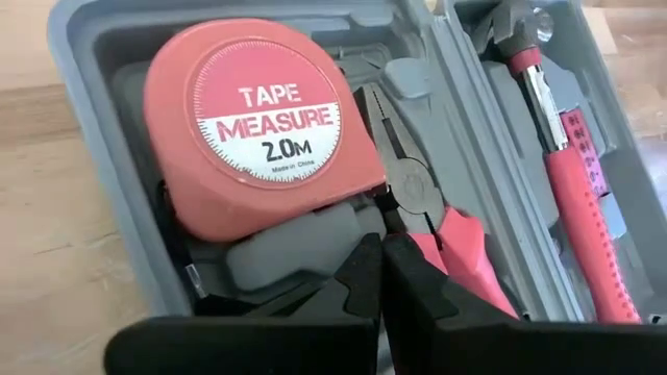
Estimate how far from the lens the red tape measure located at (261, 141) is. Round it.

Approx. 8 centimeters

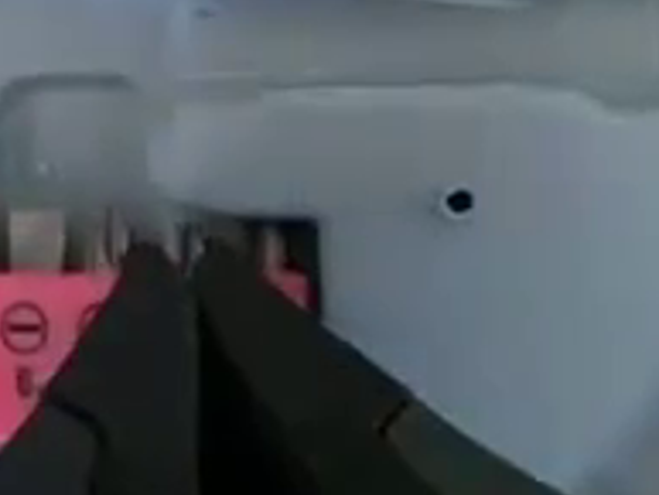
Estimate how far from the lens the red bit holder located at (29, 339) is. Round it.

Approx. 13 centimeters

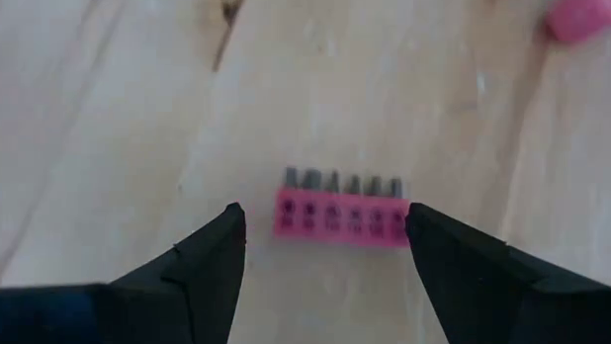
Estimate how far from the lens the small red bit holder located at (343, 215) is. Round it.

Approx. 12 centimeters

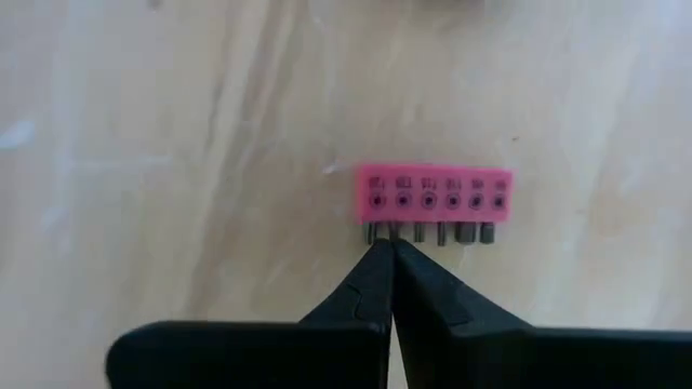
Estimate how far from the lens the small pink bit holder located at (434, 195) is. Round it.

Approx. 10 centimeters

